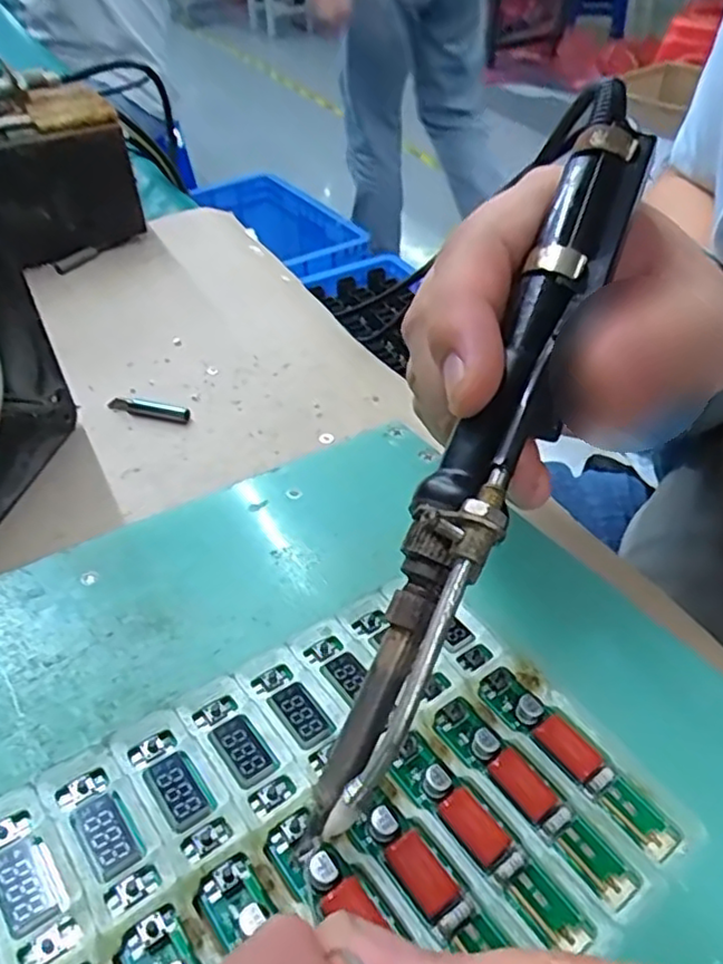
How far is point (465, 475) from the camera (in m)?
0.154
